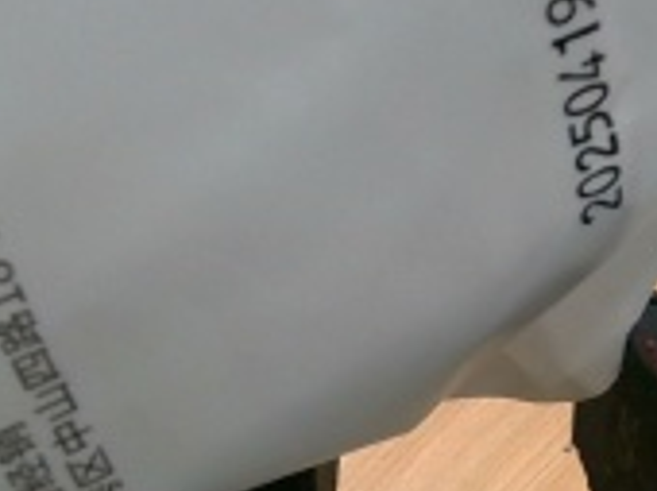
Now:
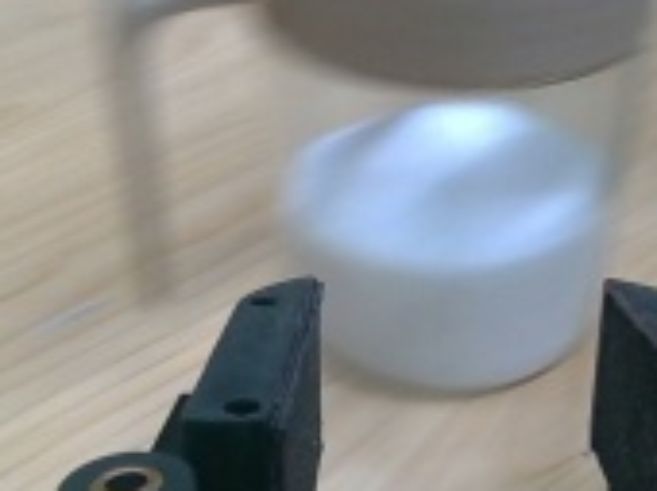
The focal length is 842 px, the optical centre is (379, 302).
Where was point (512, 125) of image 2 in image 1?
out of view
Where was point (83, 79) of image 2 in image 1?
out of view
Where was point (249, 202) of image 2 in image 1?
out of view
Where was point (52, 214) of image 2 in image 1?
out of view
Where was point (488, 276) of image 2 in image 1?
out of view
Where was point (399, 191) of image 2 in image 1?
out of view
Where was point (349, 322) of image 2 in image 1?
out of view
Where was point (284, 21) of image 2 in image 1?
out of view
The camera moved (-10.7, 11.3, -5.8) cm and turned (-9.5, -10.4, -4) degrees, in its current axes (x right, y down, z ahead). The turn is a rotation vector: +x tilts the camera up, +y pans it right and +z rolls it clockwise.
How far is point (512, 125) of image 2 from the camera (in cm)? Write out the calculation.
In image 1: out of view, so can't triangulate
Depth by eye ≈ 14.7 cm
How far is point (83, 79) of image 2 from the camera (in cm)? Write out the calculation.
In image 1: out of view, so can't triangulate
Depth by eye ≈ 31.1 cm
